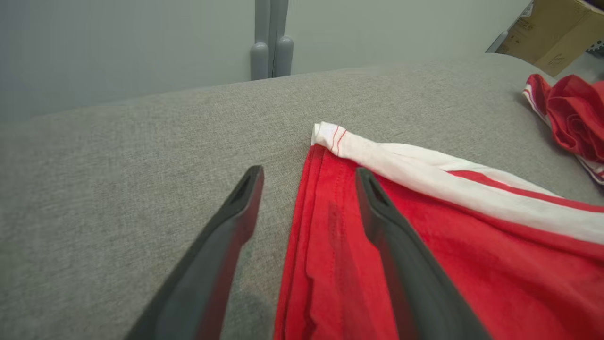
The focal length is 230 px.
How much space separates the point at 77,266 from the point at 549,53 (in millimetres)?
1182

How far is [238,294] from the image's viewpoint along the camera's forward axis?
10.0 centimetres

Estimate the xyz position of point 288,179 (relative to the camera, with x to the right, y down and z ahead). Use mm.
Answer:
(-8, 10, 138)

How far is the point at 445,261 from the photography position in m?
0.117

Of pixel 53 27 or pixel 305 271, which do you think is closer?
pixel 305 271

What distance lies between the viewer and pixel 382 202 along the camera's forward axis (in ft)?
0.287

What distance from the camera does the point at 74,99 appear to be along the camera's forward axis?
13.71 inches

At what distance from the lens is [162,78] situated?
1.271ft

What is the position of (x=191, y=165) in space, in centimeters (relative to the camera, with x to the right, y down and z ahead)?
(-6.4, 0.2, 13.3)

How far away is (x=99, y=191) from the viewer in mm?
115

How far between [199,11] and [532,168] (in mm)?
446

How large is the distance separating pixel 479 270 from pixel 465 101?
0.604ft

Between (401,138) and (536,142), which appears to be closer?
(401,138)

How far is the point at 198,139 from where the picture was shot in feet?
0.481

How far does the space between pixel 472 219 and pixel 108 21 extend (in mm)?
455

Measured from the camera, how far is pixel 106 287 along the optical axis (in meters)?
0.092

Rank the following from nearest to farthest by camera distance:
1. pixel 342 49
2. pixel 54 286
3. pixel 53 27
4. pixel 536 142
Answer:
pixel 54 286, pixel 536 142, pixel 53 27, pixel 342 49

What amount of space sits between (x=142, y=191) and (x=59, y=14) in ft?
1.100

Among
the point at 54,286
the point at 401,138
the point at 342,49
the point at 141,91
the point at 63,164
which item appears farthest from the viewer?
the point at 342,49

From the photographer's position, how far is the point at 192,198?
0.121 m

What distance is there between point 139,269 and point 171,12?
1.214ft

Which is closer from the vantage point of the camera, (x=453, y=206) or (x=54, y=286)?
(x=54, y=286)

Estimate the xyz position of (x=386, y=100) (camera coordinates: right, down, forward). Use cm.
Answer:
(7.7, -5.6, 20.6)
